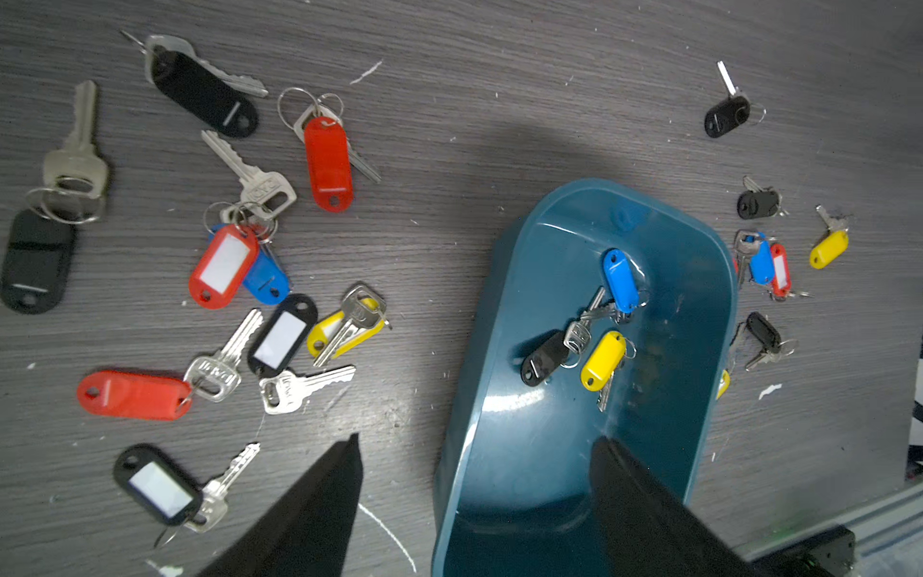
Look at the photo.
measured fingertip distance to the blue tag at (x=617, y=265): 200 mm
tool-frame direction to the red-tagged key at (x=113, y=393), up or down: down
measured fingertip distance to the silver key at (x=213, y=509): 188 mm
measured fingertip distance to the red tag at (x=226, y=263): 159 mm
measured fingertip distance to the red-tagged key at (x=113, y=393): 195 mm
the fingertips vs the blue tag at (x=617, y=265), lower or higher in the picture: lower
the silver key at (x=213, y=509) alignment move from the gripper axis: left: 147 mm and down: 107 mm
